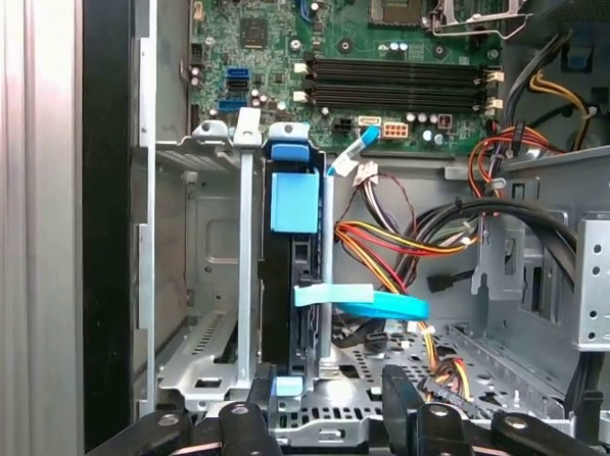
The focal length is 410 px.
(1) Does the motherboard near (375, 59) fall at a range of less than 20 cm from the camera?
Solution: no
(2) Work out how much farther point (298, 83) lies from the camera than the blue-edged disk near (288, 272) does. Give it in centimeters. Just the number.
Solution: 12.7
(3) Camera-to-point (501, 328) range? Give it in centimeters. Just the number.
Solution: 31.4
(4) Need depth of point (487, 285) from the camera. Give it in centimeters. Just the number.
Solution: 28.7
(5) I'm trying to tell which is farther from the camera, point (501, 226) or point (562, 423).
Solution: point (501, 226)
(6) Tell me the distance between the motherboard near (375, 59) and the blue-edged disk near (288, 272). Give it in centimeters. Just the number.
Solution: 21.0
